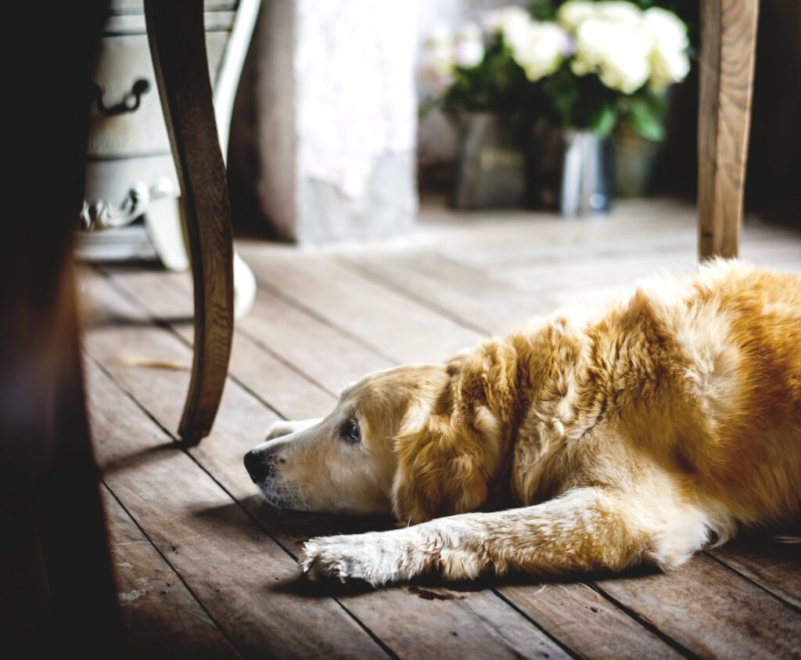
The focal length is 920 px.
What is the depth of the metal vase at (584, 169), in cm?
405.5
